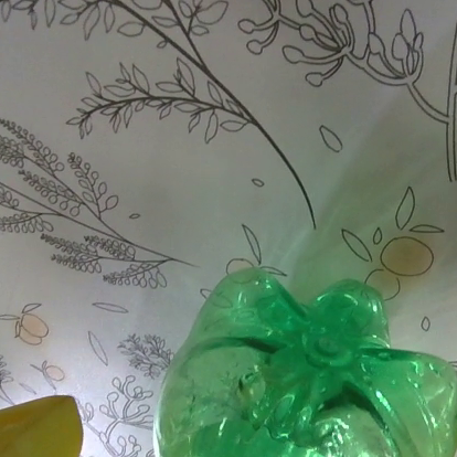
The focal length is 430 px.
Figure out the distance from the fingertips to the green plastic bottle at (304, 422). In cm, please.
~2.0 cm
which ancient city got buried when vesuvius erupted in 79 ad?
pompeii was buried by the eruption, along with nearby herculaneum.
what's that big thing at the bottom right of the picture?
it's a green bottle with its lobed base showing.
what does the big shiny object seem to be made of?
thin see-through plastic
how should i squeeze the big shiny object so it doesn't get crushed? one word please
gently
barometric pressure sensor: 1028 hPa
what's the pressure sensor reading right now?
1028 hPa
